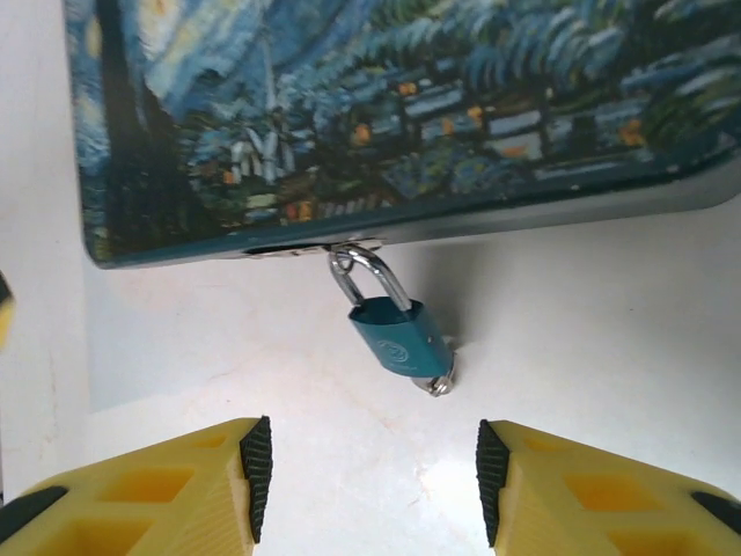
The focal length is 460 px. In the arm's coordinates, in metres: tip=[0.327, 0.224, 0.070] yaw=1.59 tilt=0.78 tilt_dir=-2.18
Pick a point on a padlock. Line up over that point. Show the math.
Padlock: pixel (400, 336)
Spot straight below the gripper: (495, 380)
Gap right in the image ~ -0.017 m
Gap up in the image ~ 0.016 m
Image right, in the arm's axes = (cos(yaw), sin(yaw)) = (cos(1.59), sin(1.59)) = (-0.019, 1.000)
Image up, in the arm's axes = (-sin(yaw), cos(yaw)) = (-1.000, -0.019)
Move = gap right * image right + gap up * image up = -0.017 * (-0.019, 1.000) + 0.016 * (-1.000, -0.019) = (-0.016, -0.017) m
Target = tip + move = (0.327, 0.224) + (-0.016, -0.017) = (0.311, 0.207) m
Length of the move = sqrt((-0.016)**2 + (-0.017)**2) = 0.023 m
Lined up before the move (within 0.02 m)? 0.023 >= 0.02, so no
